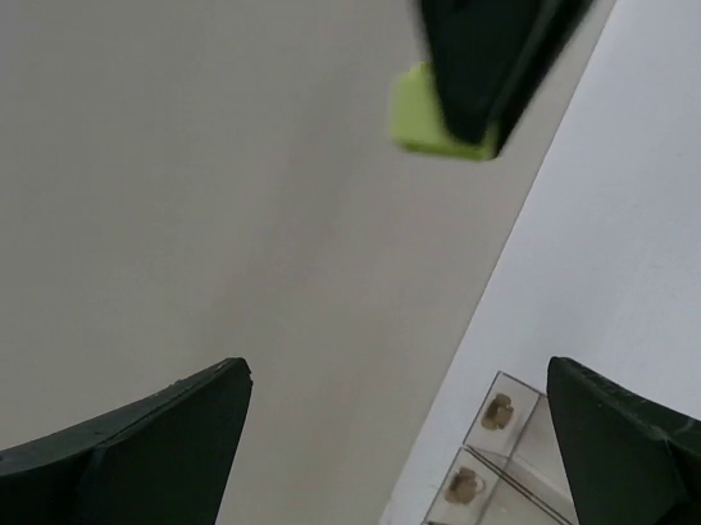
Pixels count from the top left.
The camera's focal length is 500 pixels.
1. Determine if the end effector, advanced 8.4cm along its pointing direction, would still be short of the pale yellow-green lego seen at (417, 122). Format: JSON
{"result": false}
